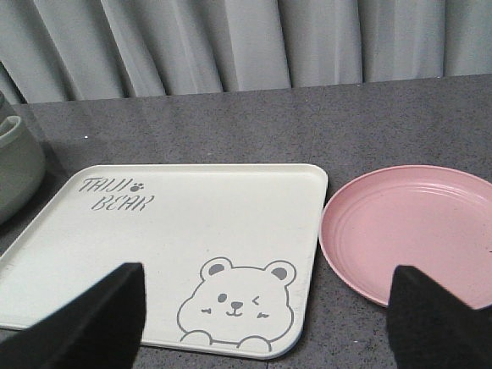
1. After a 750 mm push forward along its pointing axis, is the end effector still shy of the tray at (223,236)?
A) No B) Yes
A
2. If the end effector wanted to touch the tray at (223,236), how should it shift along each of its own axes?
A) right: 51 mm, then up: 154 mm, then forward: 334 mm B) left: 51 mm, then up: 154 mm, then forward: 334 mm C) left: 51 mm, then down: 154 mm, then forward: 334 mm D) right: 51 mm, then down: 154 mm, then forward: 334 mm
C
